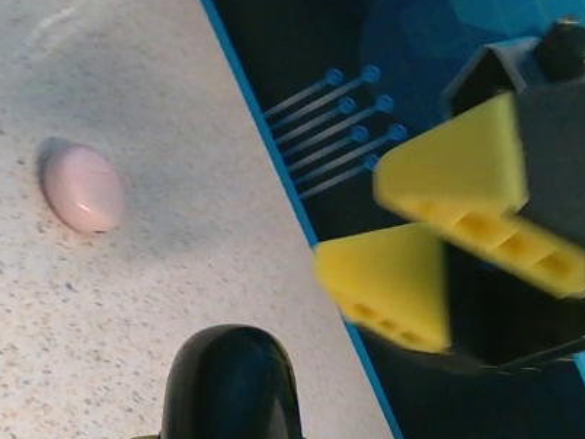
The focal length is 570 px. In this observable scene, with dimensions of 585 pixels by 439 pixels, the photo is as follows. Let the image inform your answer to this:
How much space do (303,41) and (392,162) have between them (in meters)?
0.56

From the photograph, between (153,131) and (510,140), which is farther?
(153,131)

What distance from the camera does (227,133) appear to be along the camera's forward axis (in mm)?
556

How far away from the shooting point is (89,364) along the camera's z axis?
0.845 feet

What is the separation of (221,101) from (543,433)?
0.50 metres

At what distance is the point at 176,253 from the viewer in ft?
1.23

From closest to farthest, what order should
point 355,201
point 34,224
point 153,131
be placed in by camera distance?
point 34,224
point 153,131
point 355,201

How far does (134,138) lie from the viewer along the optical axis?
1.279 feet

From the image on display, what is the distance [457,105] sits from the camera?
0.887 ft

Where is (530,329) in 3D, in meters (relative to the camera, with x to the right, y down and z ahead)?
(0.087, 0.041, 0.215)

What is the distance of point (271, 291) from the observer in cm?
49.0

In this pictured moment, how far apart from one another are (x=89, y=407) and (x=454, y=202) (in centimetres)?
18.6

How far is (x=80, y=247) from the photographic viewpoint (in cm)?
28.9

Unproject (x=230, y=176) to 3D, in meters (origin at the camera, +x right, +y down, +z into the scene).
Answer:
(-0.057, -0.038, 0.517)

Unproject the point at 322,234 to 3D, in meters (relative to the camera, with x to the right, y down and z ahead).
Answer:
(0.035, 0.020, 0.704)

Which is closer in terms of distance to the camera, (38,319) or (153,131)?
(38,319)

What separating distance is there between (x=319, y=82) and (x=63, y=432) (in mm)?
548

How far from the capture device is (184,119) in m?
0.48

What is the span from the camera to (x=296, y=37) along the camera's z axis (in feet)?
2.30

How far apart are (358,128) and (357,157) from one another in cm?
3.3

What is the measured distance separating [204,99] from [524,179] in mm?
422

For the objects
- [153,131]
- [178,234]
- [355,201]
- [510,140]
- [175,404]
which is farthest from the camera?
[355,201]

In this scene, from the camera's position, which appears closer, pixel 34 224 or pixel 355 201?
pixel 34 224
